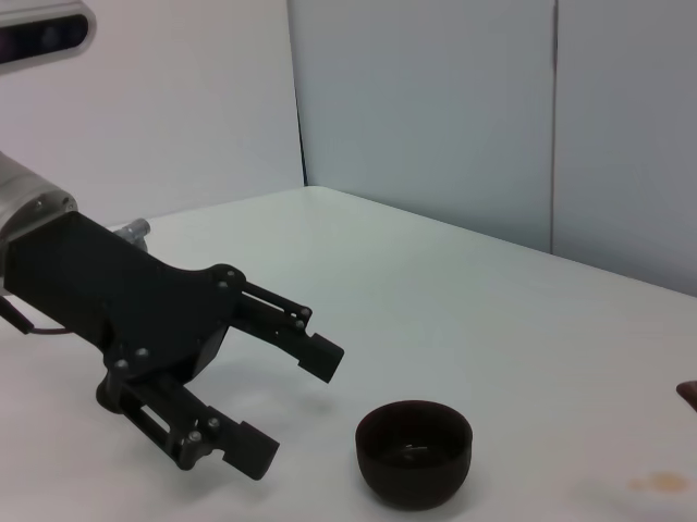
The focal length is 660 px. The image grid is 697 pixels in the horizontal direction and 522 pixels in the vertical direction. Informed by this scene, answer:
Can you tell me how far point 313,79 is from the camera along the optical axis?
81.7 centimetres

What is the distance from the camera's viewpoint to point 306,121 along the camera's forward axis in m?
0.858

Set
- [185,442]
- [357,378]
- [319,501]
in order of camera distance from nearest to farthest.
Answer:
[185,442] < [319,501] < [357,378]

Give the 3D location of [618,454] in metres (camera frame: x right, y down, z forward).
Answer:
(0.123, 0.090, 0.313)

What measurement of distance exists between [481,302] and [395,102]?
30.5 cm

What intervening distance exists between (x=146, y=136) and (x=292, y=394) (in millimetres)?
480

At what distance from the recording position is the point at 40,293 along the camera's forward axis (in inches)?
11.09

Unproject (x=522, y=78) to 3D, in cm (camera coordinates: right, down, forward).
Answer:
(14.3, -15.8, 57.1)

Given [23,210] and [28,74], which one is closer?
[23,210]

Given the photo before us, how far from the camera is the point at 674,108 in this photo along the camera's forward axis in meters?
0.471

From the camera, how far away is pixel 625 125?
0.506m

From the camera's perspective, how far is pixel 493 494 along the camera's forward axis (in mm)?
292

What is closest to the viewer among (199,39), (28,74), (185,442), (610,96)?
(185,442)

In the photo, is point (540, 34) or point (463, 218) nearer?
point (540, 34)

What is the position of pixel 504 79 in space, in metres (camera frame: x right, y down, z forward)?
(0.132, -0.162, 0.587)

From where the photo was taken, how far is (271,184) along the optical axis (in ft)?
2.837

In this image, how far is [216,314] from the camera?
0.287m

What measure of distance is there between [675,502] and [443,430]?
0.101m

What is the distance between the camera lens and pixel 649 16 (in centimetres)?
46.7

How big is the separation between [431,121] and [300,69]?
24.0cm

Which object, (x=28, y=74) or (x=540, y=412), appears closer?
(x=540, y=412)

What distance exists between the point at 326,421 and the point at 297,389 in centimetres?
3.9

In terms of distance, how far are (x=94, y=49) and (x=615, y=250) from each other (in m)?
0.557
